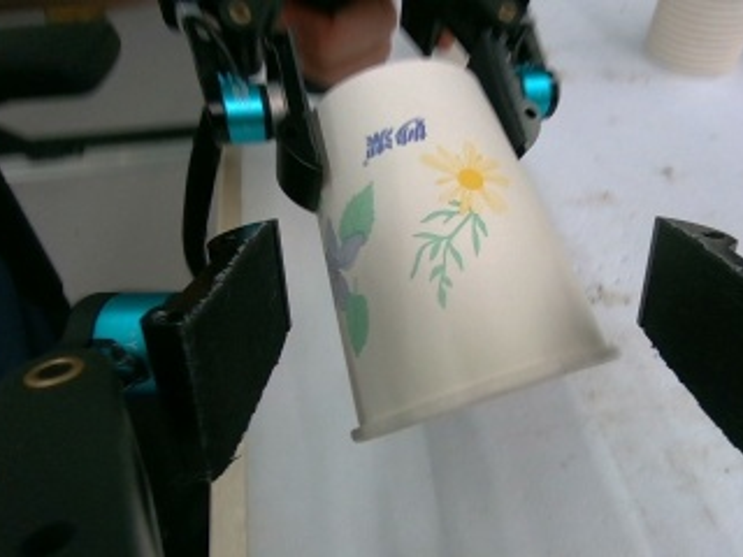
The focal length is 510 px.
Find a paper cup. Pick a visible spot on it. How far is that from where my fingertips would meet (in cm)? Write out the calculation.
Where the fingertips would meet: at (464, 307), depth: about 11.2 cm
Paper cup: at (467, 323), depth: about 10.5 cm
Ahead = object depth - fingertip depth = 10.5 - 11.2 = -0.7 cm
Right of the fingertips: about 0.0 cm
Down from the fingertips: about 0.3 cm
Total distance = sqrt(ahead^2 + right^2 + down^2) = sqrt((-0.7)^2 + 0.0^2 + 0.3^2) = 0.8 cm
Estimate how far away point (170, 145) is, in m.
1.414
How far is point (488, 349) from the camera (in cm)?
10.3
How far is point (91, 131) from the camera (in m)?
1.427
